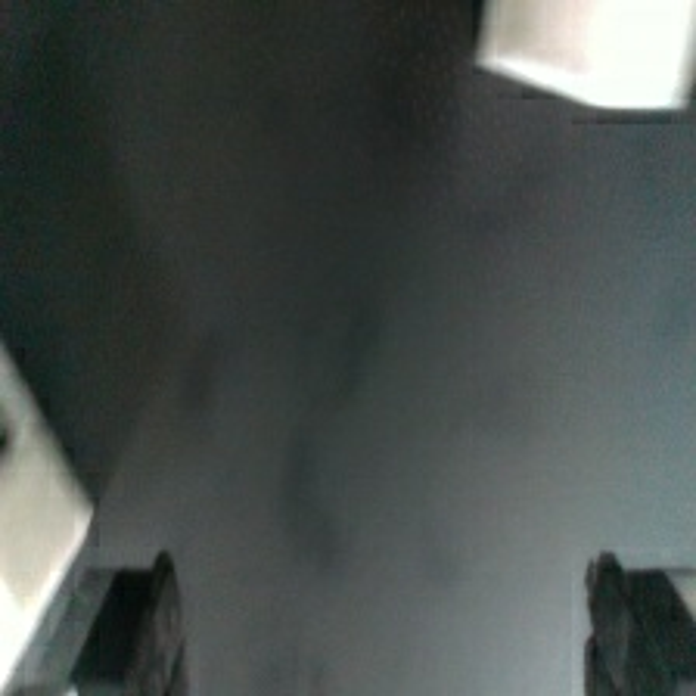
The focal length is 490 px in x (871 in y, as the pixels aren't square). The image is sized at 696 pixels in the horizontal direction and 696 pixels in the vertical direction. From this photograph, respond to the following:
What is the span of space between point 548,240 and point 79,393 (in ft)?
0.416

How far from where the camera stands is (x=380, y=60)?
0.394 feet

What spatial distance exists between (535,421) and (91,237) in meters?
0.121

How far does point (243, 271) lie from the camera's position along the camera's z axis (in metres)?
0.129

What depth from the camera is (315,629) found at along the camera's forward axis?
0.143 meters

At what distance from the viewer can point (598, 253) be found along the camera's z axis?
4.93 inches

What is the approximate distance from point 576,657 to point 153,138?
0.139 meters

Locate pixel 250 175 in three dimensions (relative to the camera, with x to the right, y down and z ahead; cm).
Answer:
(-2.6, -2.4, 12.5)

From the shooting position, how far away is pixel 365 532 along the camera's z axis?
0.138 metres

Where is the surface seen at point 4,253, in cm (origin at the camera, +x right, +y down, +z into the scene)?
(-9.2, -1.3, 13.0)

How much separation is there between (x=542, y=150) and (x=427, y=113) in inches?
1.14

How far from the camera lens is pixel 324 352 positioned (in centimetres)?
13.1

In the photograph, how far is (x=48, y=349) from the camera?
0.133 m

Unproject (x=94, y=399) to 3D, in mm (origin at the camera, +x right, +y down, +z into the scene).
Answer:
(-71, 9, 135)

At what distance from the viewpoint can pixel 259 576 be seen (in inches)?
5.55

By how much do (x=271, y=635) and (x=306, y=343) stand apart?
51 millimetres

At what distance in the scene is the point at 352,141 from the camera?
0.404ft

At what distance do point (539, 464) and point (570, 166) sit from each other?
1.77 inches
